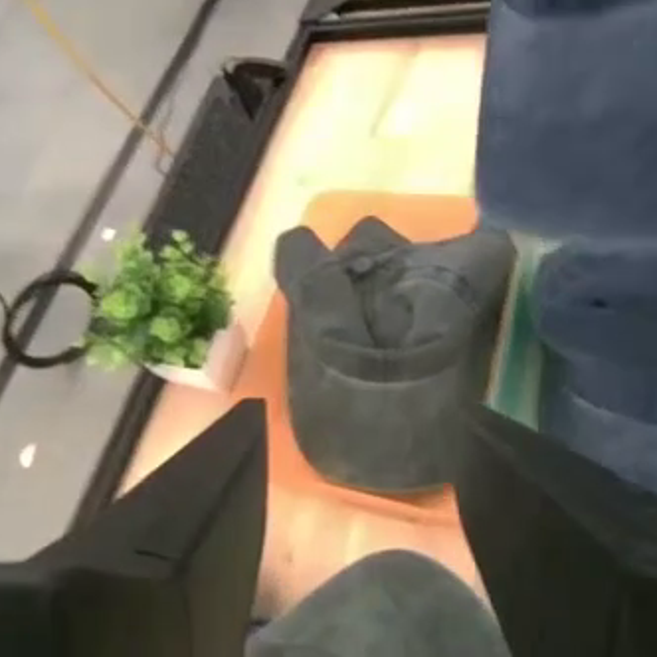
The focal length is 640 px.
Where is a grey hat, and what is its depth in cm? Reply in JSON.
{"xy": [392, 299], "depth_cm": 49.1}
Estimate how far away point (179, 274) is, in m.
0.470
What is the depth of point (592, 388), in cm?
43.0
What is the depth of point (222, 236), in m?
0.683
